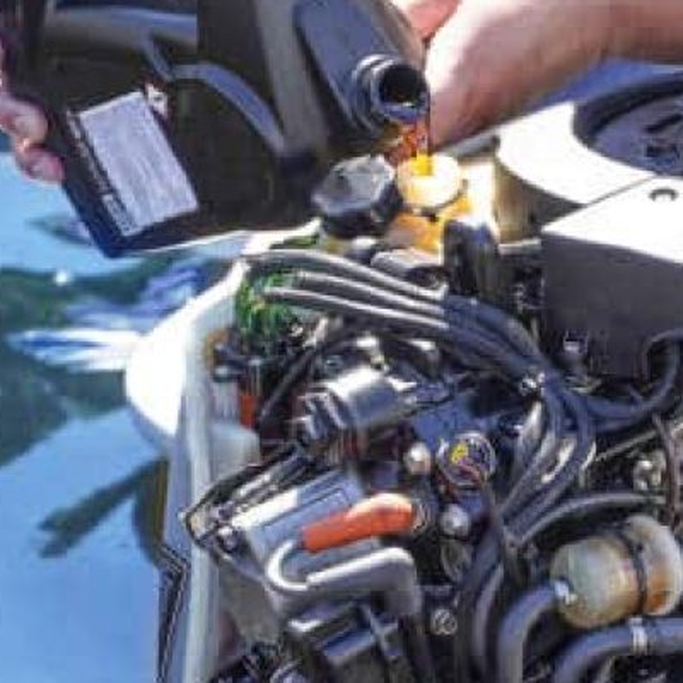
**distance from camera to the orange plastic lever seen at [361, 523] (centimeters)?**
approx. 173 centimeters

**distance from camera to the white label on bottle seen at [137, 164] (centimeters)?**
approx. 208 centimeters

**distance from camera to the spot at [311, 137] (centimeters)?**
approx. 199 centimeters

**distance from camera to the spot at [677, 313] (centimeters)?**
approx. 180 centimeters

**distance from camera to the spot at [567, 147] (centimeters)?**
approx. 193 centimeters

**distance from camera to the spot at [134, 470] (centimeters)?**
approx. 269 centimeters

